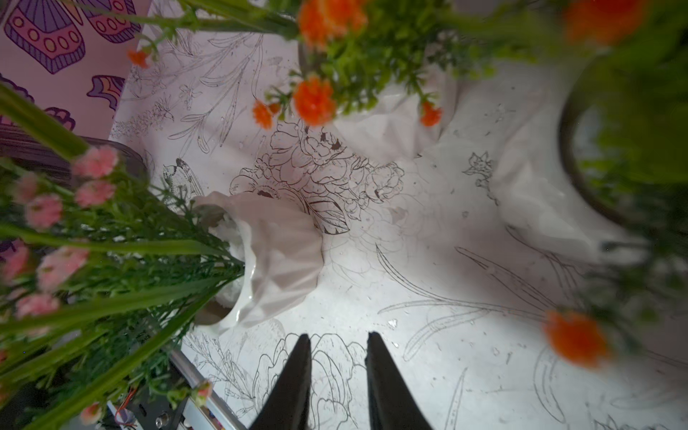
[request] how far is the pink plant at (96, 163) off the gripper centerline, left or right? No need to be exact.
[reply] left 8 cm
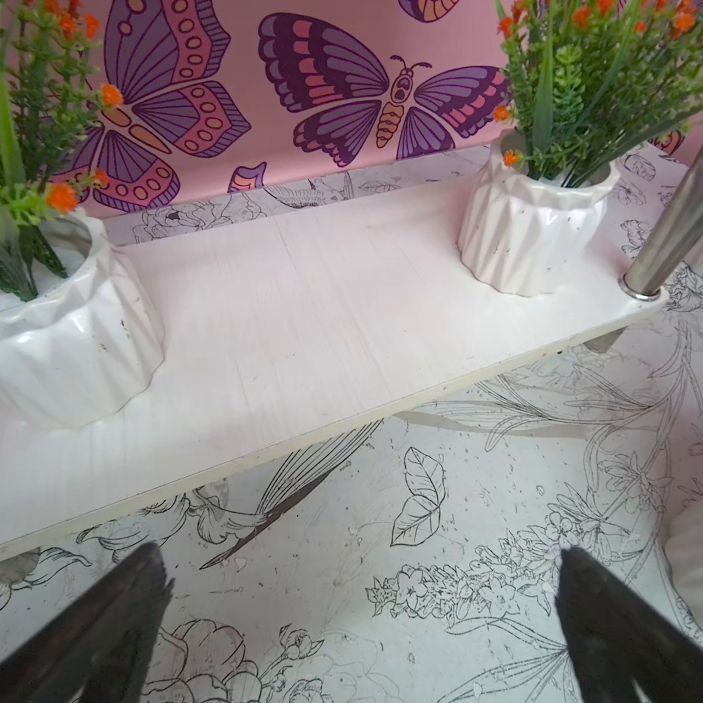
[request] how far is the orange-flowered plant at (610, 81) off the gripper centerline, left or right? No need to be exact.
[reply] right 13 cm
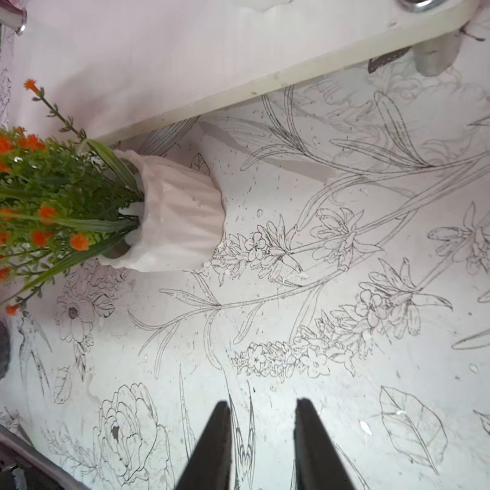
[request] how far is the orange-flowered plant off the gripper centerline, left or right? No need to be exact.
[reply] left 16 cm
